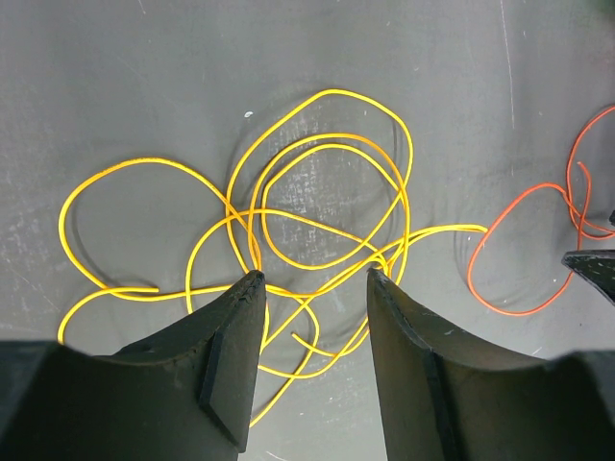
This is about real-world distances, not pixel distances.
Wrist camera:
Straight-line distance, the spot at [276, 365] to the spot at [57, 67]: 180 mm.
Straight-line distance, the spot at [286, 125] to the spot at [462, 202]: 130 mm.
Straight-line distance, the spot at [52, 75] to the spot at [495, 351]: 175 mm.
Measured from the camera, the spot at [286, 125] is 186 mm away.
